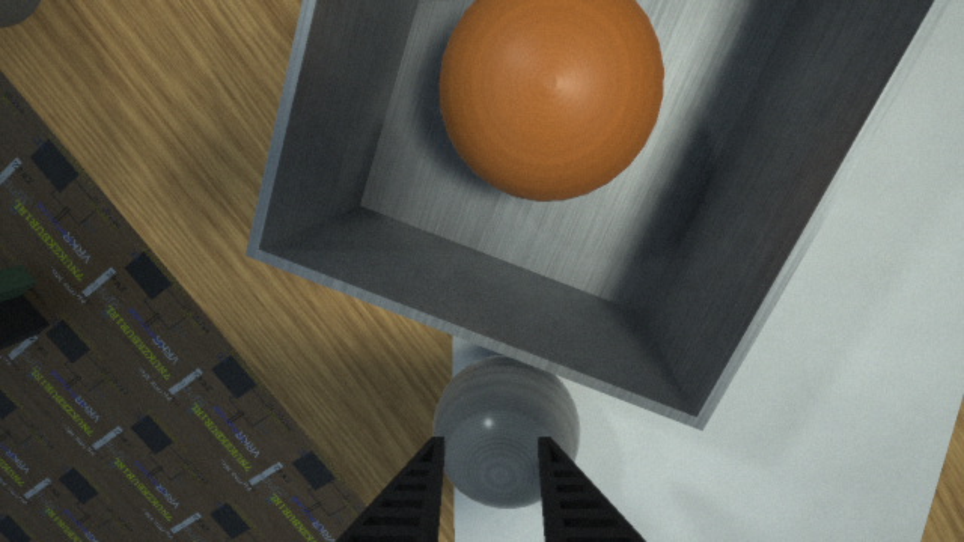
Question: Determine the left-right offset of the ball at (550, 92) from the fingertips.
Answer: Maybe 14 mm right.

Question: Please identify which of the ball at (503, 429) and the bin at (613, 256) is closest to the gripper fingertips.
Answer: It's the ball.

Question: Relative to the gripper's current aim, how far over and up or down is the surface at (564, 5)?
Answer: Roughly 17 mm right and 97 mm up.

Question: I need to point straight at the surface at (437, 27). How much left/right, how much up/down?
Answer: About 20 mm left and 92 mm up.

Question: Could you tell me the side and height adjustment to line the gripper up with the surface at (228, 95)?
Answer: The offset is 106 mm left and 67 mm up.

